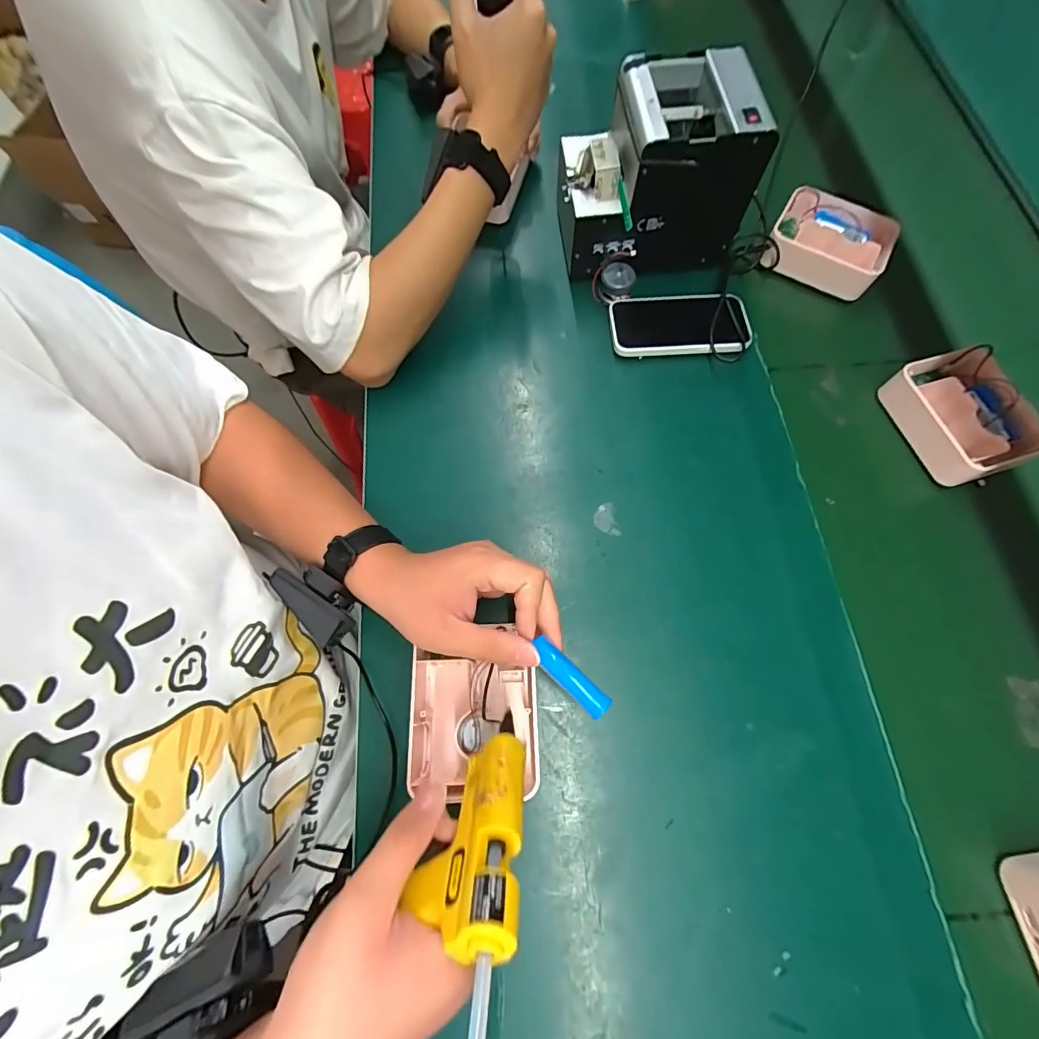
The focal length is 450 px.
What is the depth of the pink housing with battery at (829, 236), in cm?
53.3
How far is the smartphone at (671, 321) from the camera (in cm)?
49.9
